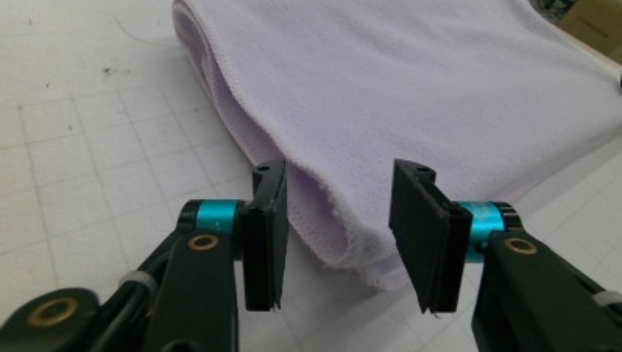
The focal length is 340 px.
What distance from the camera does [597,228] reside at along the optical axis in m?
0.19

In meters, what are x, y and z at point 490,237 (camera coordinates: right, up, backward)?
(0.039, -0.013, -0.073)

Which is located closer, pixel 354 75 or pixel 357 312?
pixel 357 312

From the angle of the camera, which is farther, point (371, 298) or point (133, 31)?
point (133, 31)

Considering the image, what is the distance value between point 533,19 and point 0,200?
16.67 inches

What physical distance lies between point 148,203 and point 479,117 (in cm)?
20.3

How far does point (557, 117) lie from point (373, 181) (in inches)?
7.21

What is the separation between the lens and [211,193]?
13.9cm

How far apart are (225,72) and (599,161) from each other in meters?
0.26

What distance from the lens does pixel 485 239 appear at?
0.257 ft

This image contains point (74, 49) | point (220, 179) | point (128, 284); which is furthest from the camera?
point (74, 49)

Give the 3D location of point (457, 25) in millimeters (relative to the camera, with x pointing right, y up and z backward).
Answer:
(130, 133, -296)

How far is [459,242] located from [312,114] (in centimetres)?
11.5

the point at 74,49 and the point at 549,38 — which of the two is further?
the point at 549,38

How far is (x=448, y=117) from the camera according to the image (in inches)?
8.35

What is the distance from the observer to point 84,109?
15.0 centimetres

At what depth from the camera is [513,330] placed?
65 mm

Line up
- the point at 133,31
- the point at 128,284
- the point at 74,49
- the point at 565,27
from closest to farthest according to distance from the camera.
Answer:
the point at 128,284 → the point at 74,49 → the point at 133,31 → the point at 565,27

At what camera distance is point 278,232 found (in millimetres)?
79

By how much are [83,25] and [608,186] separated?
13.43 inches

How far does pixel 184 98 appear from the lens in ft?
0.56

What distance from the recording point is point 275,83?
0.17 metres

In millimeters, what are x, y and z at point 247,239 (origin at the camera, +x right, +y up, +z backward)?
(-14, -14, -74)
